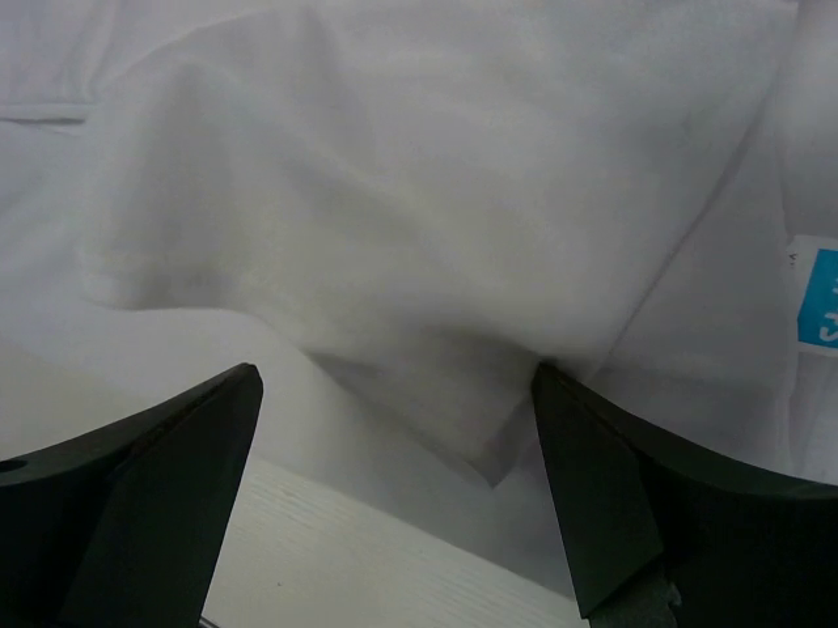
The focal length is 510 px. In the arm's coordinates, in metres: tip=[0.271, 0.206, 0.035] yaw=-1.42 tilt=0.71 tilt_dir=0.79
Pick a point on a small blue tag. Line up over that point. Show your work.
Small blue tag: at (813, 321)
Where the gripper would land: (425, 357)
Gap right in the image ~ 0.097 m
Gap up in the image ~ 0.028 m
Image right, in the arm's axes = (cos(yaw), sin(yaw)) = (cos(-1.42), sin(-1.42)) = (0.150, -0.989)
Image up, in the arm's axes = (-sin(yaw), cos(yaw)) = (0.989, 0.150)
Move = gap right * image right + gap up * image up = 0.097 * (0.150, -0.989) + 0.028 * (0.989, 0.150) = (0.042, -0.092) m
Goal = tip + move = (0.271, 0.206) + (0.042, -0.092) = (0.313, 0.114) m
Length of the move = sqrt(0.042**2 + (-0.092)**2) = 0.101 m
Lined up before the move (within 0.02 m)? 0.101 >= 0.02, so no
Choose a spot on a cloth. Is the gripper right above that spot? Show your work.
Cloth: at (449, 192)
Where the gripper would land: (425, 357)
Gap right in the image ~ 0.008 m
Gap up in the image ~ 0.051 m
Image right, in the arm's axes = (cos(yaw), sin(yaw)) = (cos(-1.42), sin(-1.42)) = (0.150, -0.989)
Image up, in the arm's axes = (-sin(yaw), cos(yaw)) = (0.989, 0.150)
Move = gap right * image right + gap up * image up = 0.008 * (0.150, -0.989) + 0.051 * (0.989, 0.150) = (0.052, 0.000) m
Goal = tip + move = (0.271, 0.206) + (0.052, 0.000) = (0.323, 0.206) m
Length of the move = sqrt(0.052**2 + 0.000**2) = 0.052 m
Lined up (within 0.02 m)? 0.052 >= 0.02, so no
